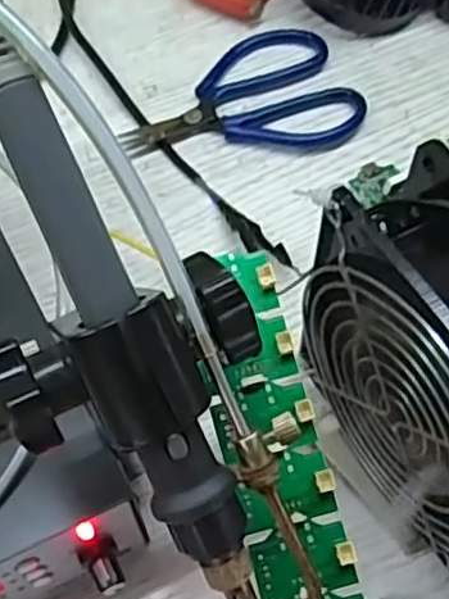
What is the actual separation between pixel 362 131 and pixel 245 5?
0.330 ft

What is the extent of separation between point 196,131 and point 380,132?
9.7cm

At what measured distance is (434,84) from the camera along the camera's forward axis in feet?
1.430

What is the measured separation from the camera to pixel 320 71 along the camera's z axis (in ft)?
1.451

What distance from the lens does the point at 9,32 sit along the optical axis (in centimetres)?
16.1

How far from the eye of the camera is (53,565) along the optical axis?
261 millimetres

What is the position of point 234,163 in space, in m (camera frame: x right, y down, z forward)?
(0.005, -0.068, 0.406)

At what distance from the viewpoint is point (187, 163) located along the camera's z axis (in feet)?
1.324

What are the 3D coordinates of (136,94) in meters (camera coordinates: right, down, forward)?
(-0.048, -0.109, 0.431)

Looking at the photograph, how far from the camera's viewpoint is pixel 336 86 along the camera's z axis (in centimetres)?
43.4

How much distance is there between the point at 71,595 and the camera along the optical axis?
0.285 m

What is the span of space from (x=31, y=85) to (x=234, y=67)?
11.38 inches

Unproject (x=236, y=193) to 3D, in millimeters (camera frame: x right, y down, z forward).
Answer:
(6, -52, 396)

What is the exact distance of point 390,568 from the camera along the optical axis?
296 mm

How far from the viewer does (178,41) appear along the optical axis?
455 millimetres

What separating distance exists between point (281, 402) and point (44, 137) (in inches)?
4.20

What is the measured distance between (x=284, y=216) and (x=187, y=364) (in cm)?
22.3

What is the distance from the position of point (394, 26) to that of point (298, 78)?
0.211 ft
